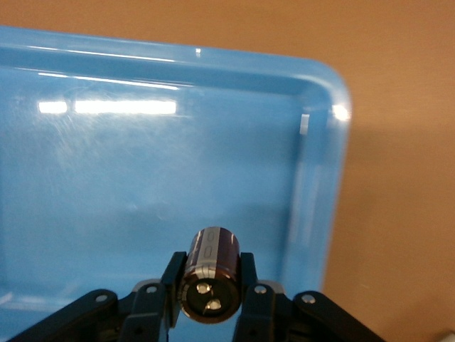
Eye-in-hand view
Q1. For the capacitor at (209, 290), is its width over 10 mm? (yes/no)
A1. yes

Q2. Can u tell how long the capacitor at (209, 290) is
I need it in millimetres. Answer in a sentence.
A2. The physical length of the capacitor at (209, 290) comes to roughly 49 mm.

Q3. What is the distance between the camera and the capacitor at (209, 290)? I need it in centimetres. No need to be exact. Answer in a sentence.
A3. The range from the camera to the capacitor at (209, 290) is 12 cm.

